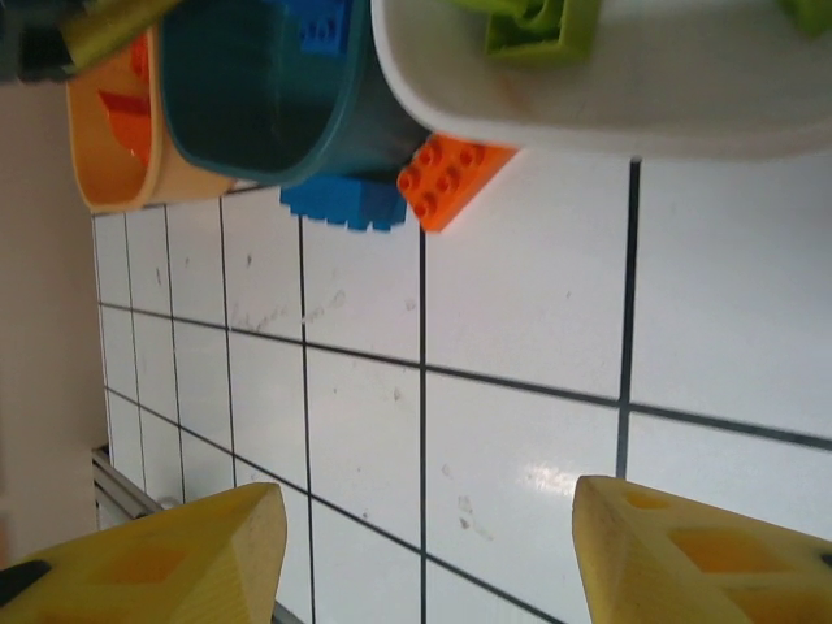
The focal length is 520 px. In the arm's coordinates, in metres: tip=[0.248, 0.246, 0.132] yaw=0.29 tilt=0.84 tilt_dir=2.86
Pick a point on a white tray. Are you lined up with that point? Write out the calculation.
White tray: at (718, 78)
Going straight down, the gripper lands at: (659, 397)
Error right in the image ~ 0.019 m
Error up in the image ~ 0.104 m
Image right, in the arm's axes = (cos(yaw), sin(yaw)) = (cos(0.29), sin(0.29)) = (0.958, 0.286)
Image up, in the arm's axes = (-sin(yaw), cos(yaw)) = (-0.286, 0.958)
Move = error right * image right + error up * image up = 0.019 * (0.958, 0.286) + 0.104 * (-0.286, 0.958) = (-0.012, 0.105) m
Target = tip + move = (0.248, 0.246) + (-0.012, 0.105) = (0.236, 0.351) m
Distance to move = sqrt((-0.012)**2 + 0.105**2) = 0.106 m
Lined up (within 0.02 m)? 0.106 >= 0.02, so no
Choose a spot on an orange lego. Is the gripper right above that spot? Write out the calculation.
Orange lego: at (446, 174)
Going straight down, the gripper lands at: (659, 397)
Error right in the image ~ -0.080 m
Error up in the image ~ 0.089 m
Image right, in the arm's axes = (cos(yaw), sin(yaw)) = (cos(0.29), sin(0.29)) = (0.958, 0.286)
Image up, in the arm's axes = (-sin(yaw), cos(yaw)) = (-0.286, 0.958)
Move = error right * image right + error up * image up = -0.080 * (0.958, 0.286) + 0.089 * (-0.286, 0.958) = (-0.102, 0.062) m
Target = tip + move = (0.248, 0.246) + (-0.102, 0.062) = (0.146, 0.308) m
Distance to move = sqrt((-0.102)**2 + 0.062**2) = 0.119 m
Lined up (within 0.02 m)? 0.119 >= 0.02, so no
